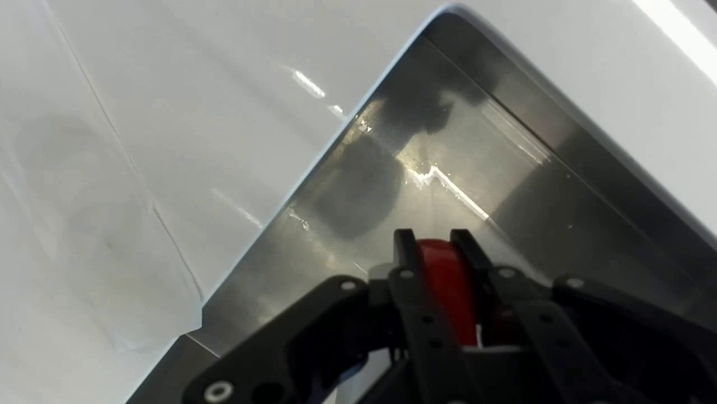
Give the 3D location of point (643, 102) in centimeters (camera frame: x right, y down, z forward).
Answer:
(16.4, -5.9, 23.9)

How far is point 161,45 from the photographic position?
9.49 inches

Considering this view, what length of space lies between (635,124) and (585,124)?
27 millimetres

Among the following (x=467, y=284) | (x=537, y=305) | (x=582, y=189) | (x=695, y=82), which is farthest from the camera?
(x=582, y=189)

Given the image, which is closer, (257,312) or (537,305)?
(537,305)

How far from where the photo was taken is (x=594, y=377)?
7.6cm

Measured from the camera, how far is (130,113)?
0.25 metres

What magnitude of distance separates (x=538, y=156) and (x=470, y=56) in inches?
7.11

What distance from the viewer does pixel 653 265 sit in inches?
17.38

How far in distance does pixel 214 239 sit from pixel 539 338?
0.22 m

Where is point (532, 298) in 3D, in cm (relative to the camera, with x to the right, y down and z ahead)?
(4.7, 2.5, 11.1)

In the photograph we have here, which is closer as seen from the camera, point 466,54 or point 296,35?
point 296,35

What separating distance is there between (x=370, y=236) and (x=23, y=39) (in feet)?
1.05

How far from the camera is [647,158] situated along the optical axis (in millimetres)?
246

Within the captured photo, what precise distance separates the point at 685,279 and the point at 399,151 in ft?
1.11

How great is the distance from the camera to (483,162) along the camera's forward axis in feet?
1.38

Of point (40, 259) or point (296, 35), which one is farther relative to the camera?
point (40, 259)

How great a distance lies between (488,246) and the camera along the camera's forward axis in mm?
442

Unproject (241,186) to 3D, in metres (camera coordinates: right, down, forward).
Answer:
(-0.076, -0.011, 0.260)

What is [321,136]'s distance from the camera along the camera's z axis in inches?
9.88

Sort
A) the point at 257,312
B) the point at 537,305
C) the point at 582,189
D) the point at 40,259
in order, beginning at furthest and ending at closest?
the point at 257,312 → the point at 582,189 → the point at 40,259 → the point at 537,305

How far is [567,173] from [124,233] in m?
0.40

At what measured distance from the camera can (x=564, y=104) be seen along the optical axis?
0.25 meters
